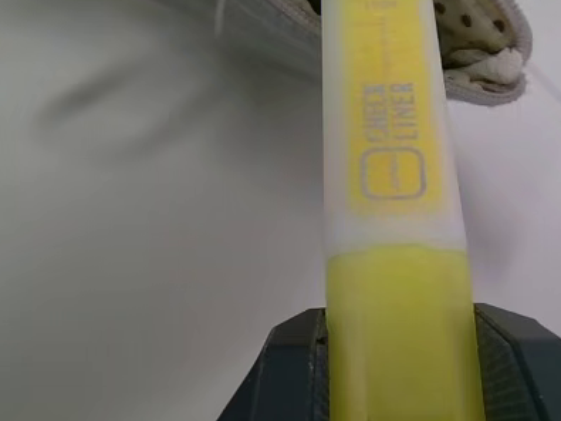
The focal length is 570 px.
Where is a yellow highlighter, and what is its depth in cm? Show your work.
Location: (394, 219)
Endpoints: (326, 214), (460, 208)
Span in the image = √((460 − 326)² + (214 − 208)²) = 134 px
Real span ≈ 2.4 cm
Distance from the camera = focal length × real span / span in the image = 570 × 2.4 / 134 = 10.2 cm
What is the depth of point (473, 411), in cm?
8.3
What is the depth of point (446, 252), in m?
0.094
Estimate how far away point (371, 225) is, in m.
0.097
